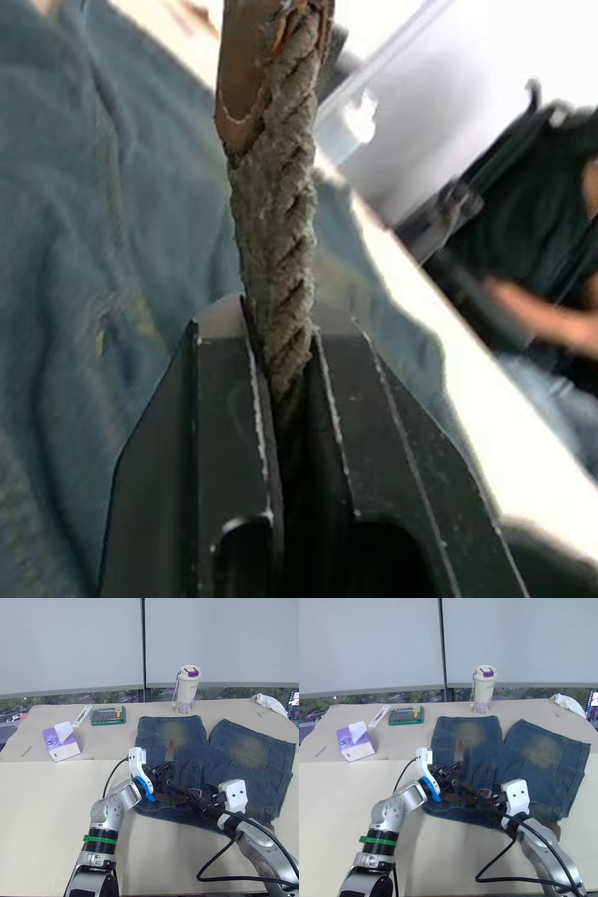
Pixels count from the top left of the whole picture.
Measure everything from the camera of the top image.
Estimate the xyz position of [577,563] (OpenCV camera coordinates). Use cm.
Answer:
(7.7, 7.3, 20.5)

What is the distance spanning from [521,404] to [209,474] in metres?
0.632

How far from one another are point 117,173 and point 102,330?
9.4cm

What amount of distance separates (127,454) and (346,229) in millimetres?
503

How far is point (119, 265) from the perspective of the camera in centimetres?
24.9

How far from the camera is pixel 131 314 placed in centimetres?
23.4

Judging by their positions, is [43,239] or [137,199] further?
[137,199]

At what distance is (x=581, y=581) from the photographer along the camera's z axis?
0.653 ft

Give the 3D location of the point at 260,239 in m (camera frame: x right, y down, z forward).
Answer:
(-0.004, -0.006, 0.075)

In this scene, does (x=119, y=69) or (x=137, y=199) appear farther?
(x=119, y=69)

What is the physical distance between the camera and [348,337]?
0.078 m

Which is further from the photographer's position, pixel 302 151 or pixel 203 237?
pixel 203 237

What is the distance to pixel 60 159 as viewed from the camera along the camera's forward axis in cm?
26.1

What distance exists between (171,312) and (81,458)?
3.42 inches

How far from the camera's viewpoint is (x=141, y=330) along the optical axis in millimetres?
233

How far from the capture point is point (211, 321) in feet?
0.260

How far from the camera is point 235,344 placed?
0.075 m
